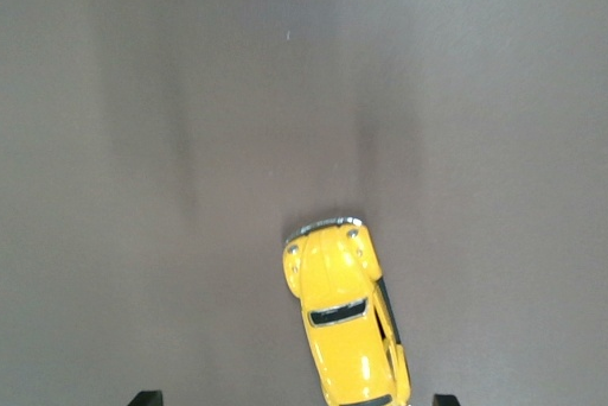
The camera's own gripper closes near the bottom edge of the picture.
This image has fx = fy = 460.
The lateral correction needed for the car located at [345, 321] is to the right.
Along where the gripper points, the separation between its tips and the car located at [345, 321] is 5.1 cm.
